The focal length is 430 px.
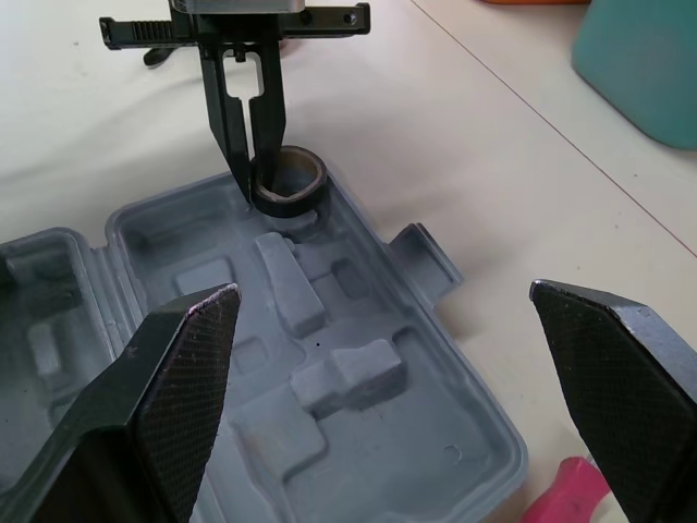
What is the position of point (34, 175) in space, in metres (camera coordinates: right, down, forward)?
(-0.183, -0.051, 0.243)

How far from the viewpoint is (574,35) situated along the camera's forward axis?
0.40 meters

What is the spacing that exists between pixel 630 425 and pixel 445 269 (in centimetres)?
13.6

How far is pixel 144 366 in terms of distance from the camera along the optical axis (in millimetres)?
64

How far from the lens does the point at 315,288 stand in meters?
0.21

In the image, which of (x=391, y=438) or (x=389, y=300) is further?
(x=389, y=300)

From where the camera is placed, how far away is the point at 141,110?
27.9 centimetres

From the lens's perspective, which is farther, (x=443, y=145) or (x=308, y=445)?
(x=443, y=145)

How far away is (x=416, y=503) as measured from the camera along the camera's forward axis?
0.16m

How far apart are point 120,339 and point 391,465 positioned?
0.13 m

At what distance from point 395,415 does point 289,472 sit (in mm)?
50

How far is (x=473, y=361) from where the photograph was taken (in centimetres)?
20.5

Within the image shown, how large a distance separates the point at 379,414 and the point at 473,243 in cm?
11.4

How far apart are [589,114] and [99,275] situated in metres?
0.36

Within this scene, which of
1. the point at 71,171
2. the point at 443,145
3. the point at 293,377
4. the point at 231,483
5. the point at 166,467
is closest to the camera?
the point at 166,467

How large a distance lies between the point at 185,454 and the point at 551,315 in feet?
0.25

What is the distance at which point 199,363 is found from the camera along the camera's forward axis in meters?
0.08

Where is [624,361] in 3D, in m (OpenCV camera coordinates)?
(0.044, 0.016, 0.068)

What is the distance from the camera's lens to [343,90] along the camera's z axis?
1.018ft

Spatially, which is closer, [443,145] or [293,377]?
[293,377]

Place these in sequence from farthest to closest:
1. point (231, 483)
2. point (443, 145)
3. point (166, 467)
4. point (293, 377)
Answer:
point (443, 145) > point (293, 377) > point (231, 483) > point (166, 467)

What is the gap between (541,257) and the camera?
0.806 ft

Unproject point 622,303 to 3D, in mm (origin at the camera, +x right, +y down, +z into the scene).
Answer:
(49, 7, 75)
